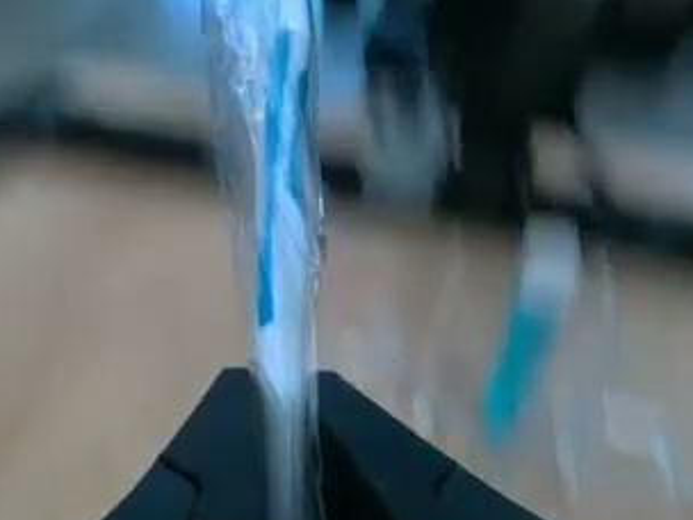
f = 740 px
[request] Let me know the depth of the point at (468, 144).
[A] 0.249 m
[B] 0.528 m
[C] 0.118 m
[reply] [B]
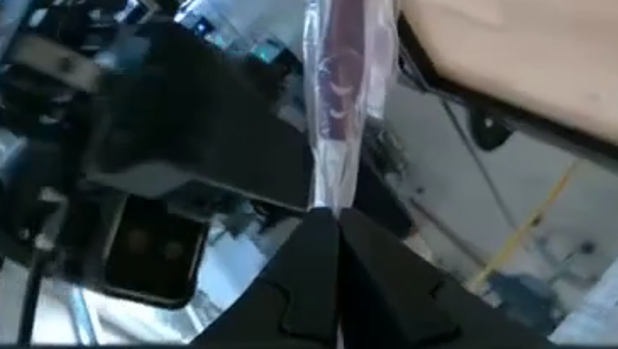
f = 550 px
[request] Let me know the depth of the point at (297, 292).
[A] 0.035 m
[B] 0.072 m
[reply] [B]
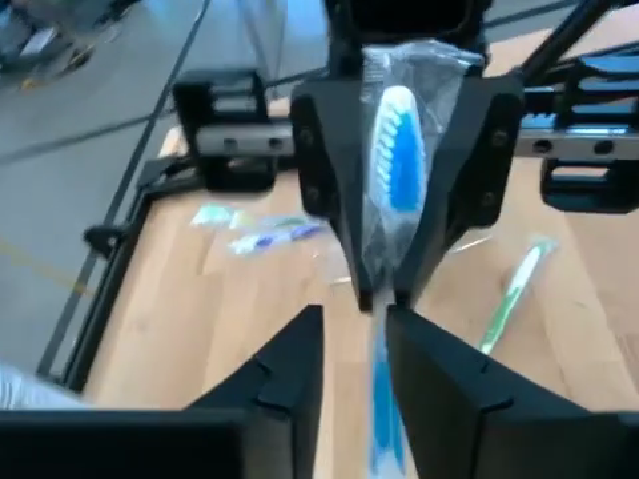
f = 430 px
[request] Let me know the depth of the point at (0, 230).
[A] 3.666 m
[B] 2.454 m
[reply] [B]
